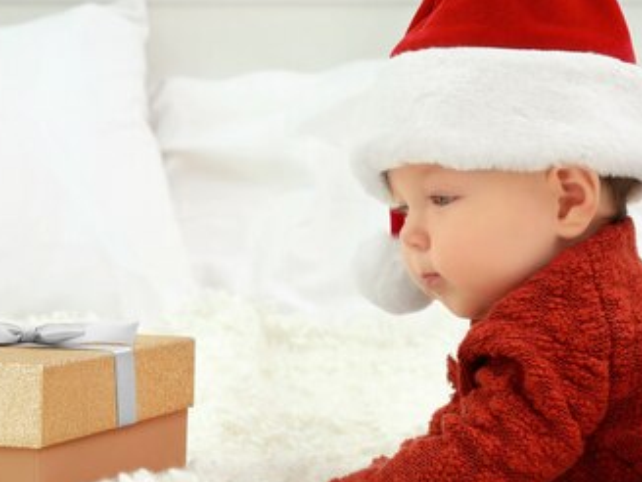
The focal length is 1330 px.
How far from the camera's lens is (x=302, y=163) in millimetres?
1944

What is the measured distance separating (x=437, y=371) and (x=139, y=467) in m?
0.59

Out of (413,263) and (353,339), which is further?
(353,339)

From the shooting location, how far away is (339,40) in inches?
86.1

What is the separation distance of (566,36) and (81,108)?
1005mm

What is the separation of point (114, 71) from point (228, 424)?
88cm

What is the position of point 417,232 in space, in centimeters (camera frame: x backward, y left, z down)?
(-102, -7, -1)

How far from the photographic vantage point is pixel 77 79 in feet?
6.18

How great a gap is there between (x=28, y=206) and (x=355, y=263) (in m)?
0.68

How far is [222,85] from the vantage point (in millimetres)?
2080

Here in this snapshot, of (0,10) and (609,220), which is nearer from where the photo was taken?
(609,220)

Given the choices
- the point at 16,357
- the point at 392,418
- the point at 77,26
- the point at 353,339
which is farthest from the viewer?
the point at 77,26

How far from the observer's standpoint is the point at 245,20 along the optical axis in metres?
2.20

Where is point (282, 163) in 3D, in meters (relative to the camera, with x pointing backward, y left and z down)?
(-1.96, 0.06, -0.11)

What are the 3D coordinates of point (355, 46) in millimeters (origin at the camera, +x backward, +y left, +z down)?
(-2185, -57, -321)

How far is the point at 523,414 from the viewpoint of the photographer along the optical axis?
909 mm

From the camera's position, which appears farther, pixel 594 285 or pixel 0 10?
pixel 0 10

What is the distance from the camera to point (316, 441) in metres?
1.24

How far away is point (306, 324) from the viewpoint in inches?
64.7

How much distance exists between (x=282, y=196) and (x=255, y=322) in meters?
0.43

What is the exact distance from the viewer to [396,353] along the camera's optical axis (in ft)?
5.17

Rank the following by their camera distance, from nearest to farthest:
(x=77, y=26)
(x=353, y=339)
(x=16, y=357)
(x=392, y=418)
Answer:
(x=16, y=357) < (x=392, y=418) < (x=353, y=339) < (x=77, y=26)

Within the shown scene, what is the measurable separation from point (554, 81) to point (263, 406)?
19.0 inches
